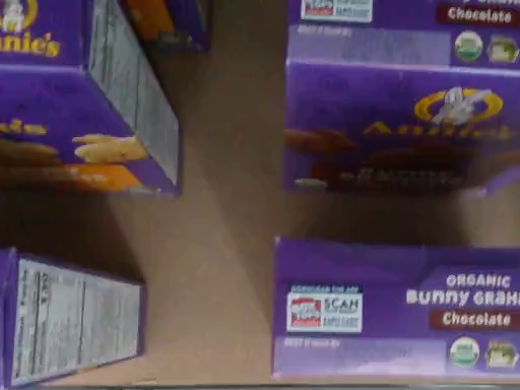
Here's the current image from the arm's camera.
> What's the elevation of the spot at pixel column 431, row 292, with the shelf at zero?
It's 8.1 in up.
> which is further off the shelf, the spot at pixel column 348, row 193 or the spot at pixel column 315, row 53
It's the spot at pixel column 315, row 53.
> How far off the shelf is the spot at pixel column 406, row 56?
Its height is 7.9 in.
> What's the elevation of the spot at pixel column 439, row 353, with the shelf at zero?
It's 8.0 in up.
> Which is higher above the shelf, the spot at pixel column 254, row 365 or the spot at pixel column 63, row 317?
The spot at pixel column 63, row 317 is higher.
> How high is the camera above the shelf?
The camera is at 15.9 in.
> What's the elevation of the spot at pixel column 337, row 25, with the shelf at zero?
Its height is 7.9 in.
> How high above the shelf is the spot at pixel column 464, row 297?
Its height is 8.1 in.
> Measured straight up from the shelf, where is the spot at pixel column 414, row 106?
Its height is 6.6 in.
